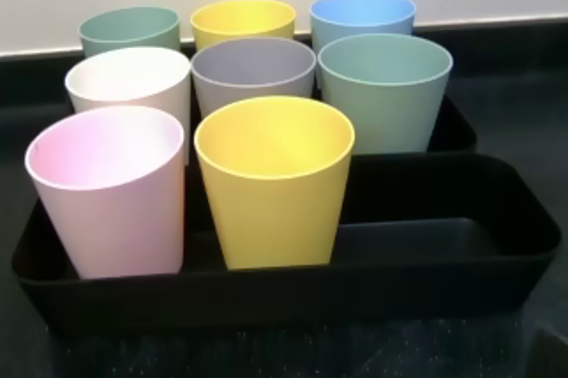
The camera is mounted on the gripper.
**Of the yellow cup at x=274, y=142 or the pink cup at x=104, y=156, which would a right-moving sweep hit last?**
the yellow cup

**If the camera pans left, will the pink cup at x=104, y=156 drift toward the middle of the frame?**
yes

